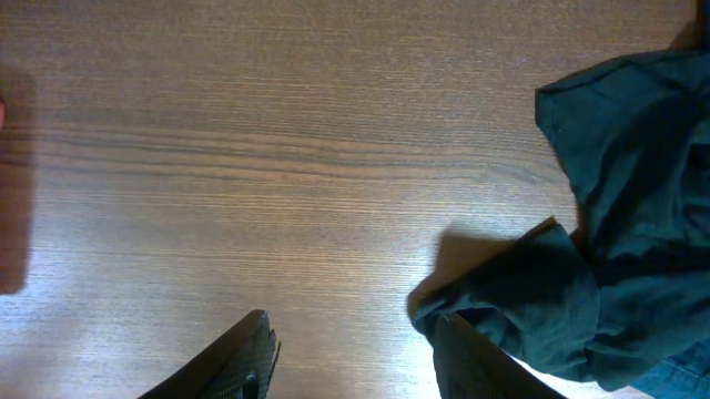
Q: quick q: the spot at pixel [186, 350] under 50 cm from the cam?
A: Yes.
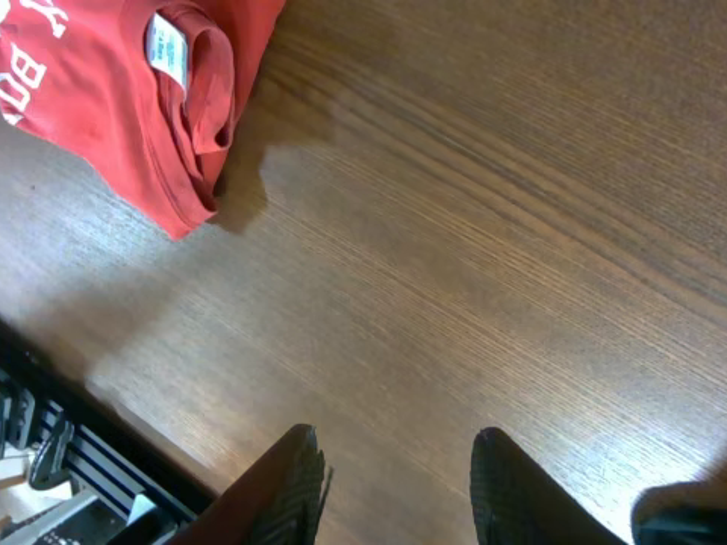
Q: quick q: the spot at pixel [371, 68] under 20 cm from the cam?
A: No.
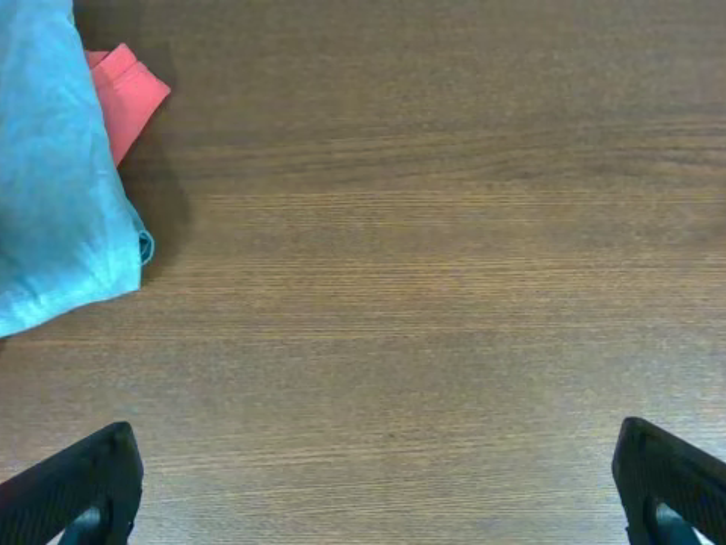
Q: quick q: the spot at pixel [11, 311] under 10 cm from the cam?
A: No.
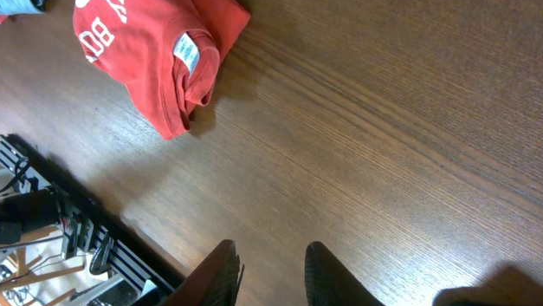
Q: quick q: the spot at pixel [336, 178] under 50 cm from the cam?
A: Yes.
